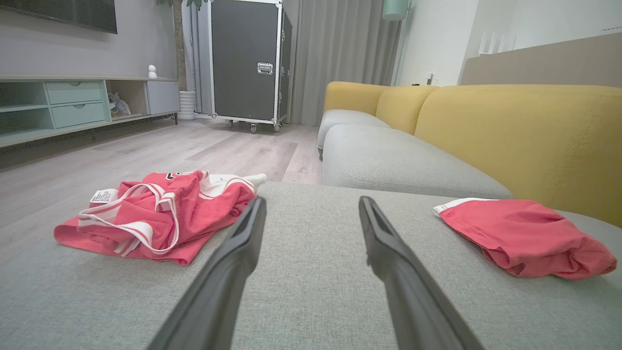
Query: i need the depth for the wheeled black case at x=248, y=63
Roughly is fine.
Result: Roughly 2.5 meters
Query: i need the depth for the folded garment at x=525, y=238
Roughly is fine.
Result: Roughly 0.3 meters
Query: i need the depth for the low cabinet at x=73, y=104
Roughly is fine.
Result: Roughly 1.5 meters
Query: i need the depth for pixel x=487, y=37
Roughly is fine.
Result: Roughly 1.6 meters
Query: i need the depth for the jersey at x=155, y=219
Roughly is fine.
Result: Roughly 0.3 meters
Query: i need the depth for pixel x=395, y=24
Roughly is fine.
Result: Roughly 3.3 meters
